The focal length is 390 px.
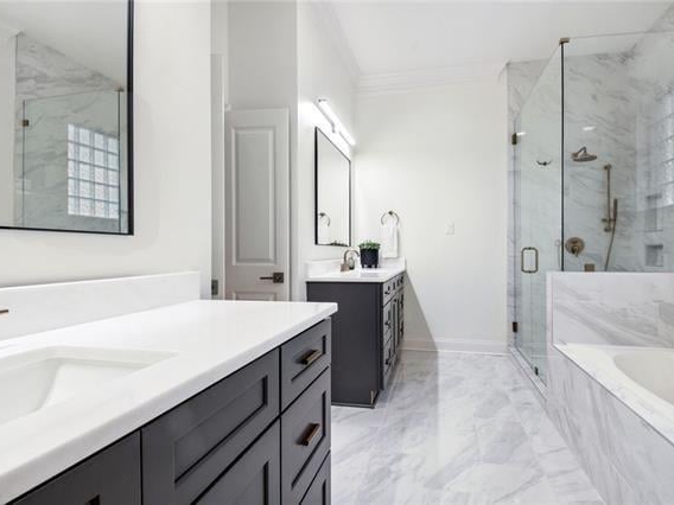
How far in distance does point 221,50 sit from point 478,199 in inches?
98.0

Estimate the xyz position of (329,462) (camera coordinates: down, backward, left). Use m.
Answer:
(0.68, -1.28, 0.02)

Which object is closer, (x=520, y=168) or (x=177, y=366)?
(x=177, y=366)

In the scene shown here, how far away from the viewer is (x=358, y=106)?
3.95m

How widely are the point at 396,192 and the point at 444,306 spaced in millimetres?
1194

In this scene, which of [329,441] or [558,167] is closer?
[329,441]

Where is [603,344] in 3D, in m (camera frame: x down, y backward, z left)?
(0.48, -2.01, -1.39)

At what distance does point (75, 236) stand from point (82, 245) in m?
0.03

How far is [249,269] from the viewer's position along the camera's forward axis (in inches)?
94.2

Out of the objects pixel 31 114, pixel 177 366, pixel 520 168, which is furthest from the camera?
pixel 520 168

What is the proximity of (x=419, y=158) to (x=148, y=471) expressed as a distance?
3.66 m

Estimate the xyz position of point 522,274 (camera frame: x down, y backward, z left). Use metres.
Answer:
(0.18, -3.26, -1.56)

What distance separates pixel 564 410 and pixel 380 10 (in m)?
2.79

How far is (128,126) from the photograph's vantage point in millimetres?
1188

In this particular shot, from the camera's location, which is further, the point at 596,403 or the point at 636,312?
the point at 636,312

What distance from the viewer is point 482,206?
3.65m

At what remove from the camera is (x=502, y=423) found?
2.18m

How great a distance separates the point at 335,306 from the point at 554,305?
1.51 m

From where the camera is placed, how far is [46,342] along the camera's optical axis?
2.59 feet

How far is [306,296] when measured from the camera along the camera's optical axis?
244 centimetres

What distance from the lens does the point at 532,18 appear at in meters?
2.87

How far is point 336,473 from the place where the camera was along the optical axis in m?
1.73

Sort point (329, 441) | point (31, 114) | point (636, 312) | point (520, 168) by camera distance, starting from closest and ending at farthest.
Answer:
point (31, 114)
point (329, 441)
point (636, 312)
point (520, 168)
